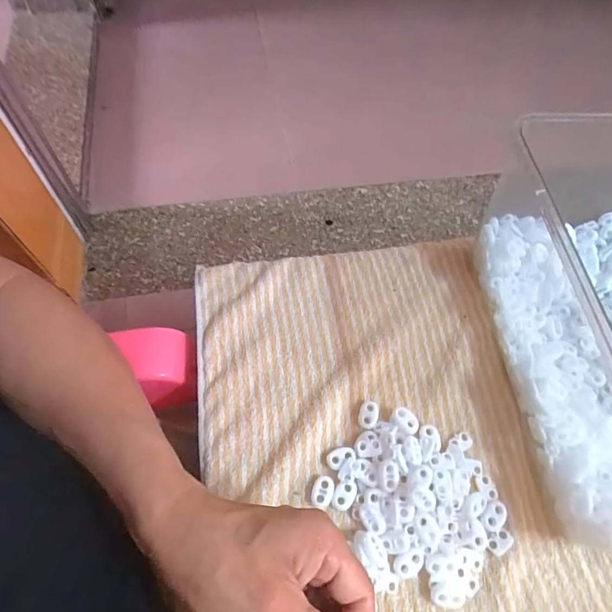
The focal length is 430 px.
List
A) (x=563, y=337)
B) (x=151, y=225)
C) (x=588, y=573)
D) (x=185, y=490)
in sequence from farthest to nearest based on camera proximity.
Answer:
1. (x=151, y=225)
2. (x=563, y=337)
3. (x=588, y=573)
4. (x=185, y=490)

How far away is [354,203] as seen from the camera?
108.5 cm

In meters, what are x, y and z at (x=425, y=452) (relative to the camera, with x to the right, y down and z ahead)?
(0.090, 0.111, 0.322)

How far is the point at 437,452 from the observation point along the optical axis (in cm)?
32.5

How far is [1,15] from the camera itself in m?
1.151

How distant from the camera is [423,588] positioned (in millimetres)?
290

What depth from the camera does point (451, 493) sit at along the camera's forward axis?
0.304m

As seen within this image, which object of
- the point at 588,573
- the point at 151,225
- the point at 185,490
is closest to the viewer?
the point at 185,490

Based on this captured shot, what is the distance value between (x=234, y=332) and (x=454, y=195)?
0.954 meters

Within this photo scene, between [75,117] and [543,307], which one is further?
[75,117]

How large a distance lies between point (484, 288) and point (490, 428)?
0.122 m

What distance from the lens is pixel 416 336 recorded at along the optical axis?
37.4 centimetres

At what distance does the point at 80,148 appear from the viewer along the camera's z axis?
103.6 cm

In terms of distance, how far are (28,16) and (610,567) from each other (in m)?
1.682

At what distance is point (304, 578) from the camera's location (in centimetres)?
22.4

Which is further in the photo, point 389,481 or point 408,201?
point 408,201

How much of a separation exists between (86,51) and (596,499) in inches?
59.89

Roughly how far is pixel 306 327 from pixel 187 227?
0.742 metres

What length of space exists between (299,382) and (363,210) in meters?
0.805

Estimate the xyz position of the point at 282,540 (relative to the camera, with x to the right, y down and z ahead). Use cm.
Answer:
(-1.2, 12.4, 22.5)

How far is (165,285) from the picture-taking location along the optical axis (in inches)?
37.21

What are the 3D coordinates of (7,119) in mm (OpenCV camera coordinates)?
(-471, -294, 674)

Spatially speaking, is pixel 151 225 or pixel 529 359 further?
pixel 151 225
